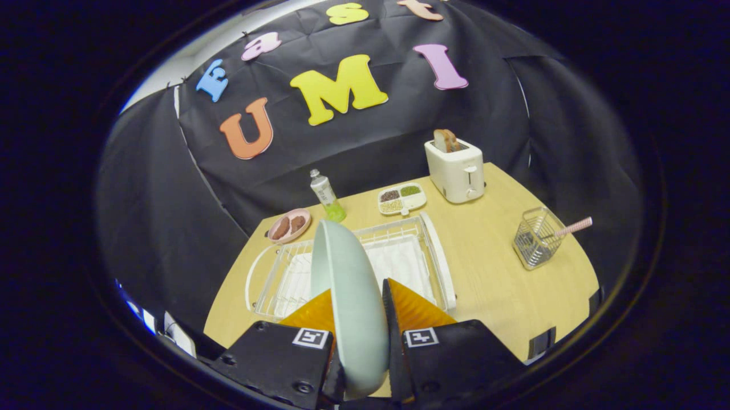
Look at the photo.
- the point at <290, 135> camera depth: 681 millimeters.
- depth reading for the point at <433, 164>: 586 millimeters.
- the point at <332, 195> ↔ the point at <226, 277> distance: 601 millimeters.
- foreground pick, the point at <497, 158> vs the point at <332, 195>: The point at <332, 195>.
- additional distance the point at <226, 277> beyond the point at <372, 322>: 442 millimeters.
- measured depth of the point at <388, 77>: 534 millimeters.
- straight-line distance the point at <497, 158> to the point at <372, 322>: 982 millimeters.
